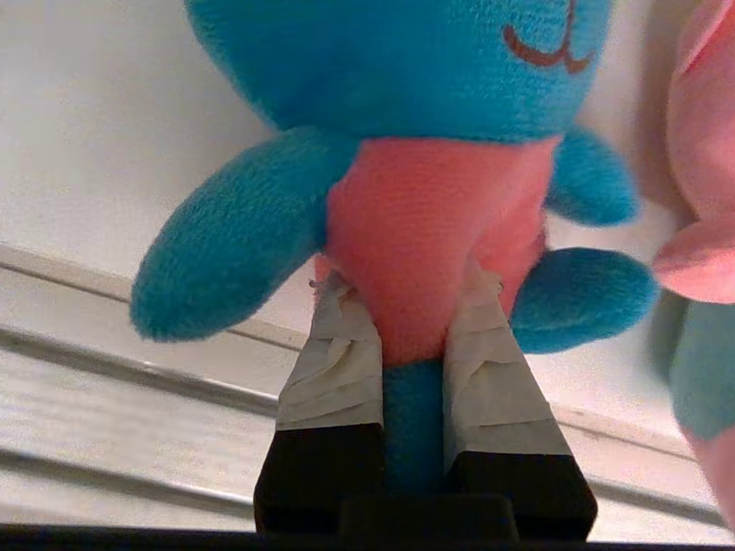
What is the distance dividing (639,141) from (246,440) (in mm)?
195

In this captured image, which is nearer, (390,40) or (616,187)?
(390,40)

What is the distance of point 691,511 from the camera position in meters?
0.237

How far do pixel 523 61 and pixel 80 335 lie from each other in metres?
0.163

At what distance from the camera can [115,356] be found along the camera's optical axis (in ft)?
0.573

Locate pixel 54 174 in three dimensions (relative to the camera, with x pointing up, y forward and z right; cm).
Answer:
(3.3, 15.8, -10.2)

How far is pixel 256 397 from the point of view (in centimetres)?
18.7

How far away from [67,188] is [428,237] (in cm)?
12.6

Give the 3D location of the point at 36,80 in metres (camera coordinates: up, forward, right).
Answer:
(0.061, 0.153, -0.104)

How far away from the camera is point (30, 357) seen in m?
0.169

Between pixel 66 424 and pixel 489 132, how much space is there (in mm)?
173

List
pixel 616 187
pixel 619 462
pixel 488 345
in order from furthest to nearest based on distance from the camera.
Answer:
pixel 619 462 → pixel 616 187 → pixel 488 345

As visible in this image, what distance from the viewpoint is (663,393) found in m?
0.218

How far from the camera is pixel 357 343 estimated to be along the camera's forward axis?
0.330 feet

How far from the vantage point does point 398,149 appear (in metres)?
0.109

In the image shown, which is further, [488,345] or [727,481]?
[727,481]

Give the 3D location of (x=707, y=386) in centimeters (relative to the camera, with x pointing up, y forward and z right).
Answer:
(-4.0, 18.2, 12.3)

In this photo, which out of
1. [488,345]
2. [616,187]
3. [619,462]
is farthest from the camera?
[619,462]

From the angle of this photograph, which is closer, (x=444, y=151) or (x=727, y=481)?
(x=444, y=151)

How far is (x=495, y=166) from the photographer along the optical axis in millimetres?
114

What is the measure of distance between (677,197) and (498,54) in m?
0.144

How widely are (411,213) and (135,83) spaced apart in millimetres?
114

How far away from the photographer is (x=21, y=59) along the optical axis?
0.150 meters
